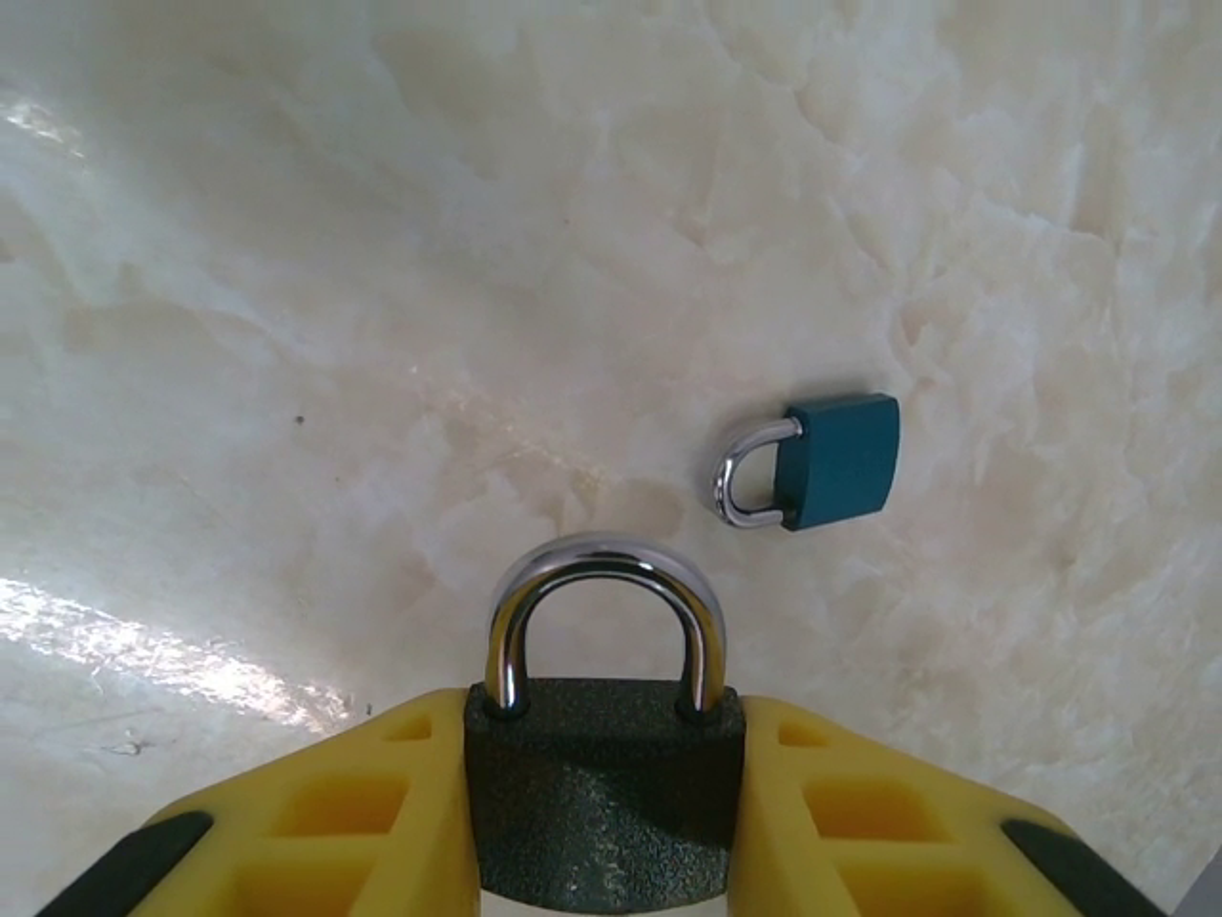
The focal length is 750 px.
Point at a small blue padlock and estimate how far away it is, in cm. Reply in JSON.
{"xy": [837, 444], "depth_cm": 21.3}
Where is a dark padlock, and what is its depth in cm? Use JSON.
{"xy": [604, 782], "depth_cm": 8.3}
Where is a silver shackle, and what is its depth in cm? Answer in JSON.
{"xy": [596, 554], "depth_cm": 8.3}
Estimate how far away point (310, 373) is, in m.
0.159
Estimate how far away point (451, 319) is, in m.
0.168
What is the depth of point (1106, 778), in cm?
40.1
